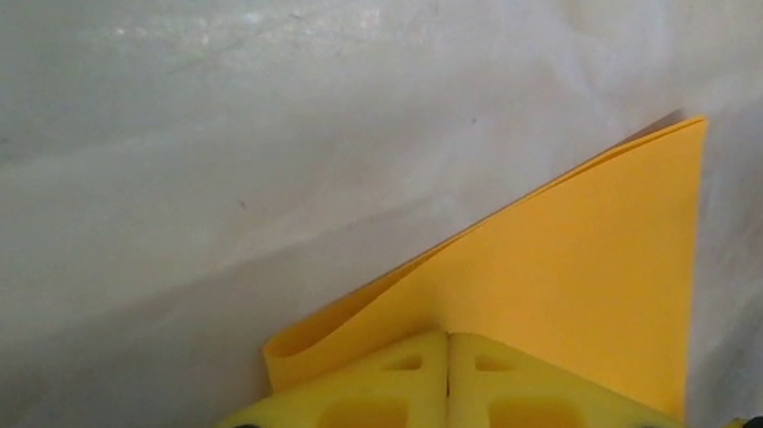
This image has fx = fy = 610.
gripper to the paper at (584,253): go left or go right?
I'd say right.
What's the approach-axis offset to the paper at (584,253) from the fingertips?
24 millimetres more.
